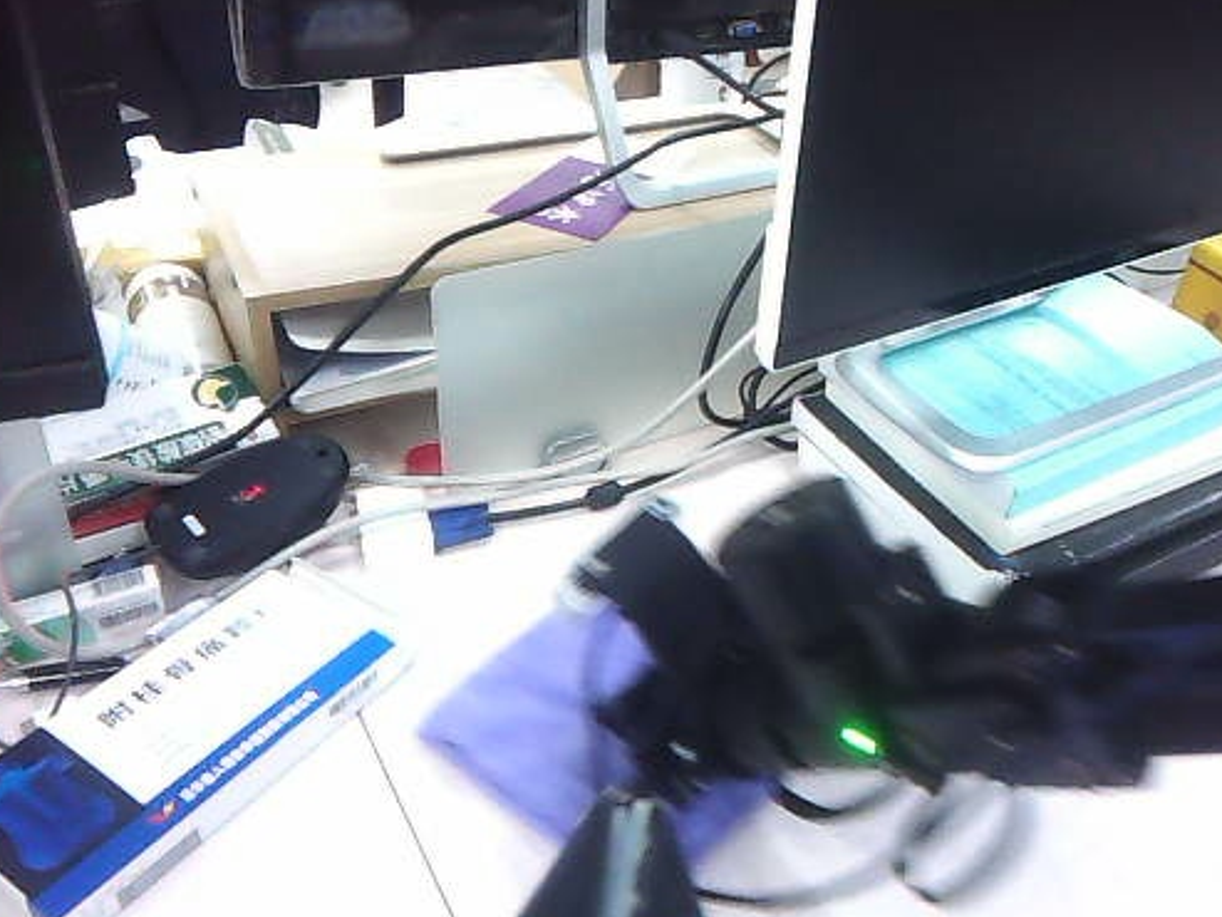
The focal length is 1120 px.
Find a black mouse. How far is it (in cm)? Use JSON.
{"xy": [246, 501], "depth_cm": 64.5}
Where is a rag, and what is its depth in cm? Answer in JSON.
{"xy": [519, 724], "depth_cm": 57.7}
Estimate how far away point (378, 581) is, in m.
0.664
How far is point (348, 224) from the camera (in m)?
0.745
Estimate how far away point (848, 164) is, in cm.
51.4
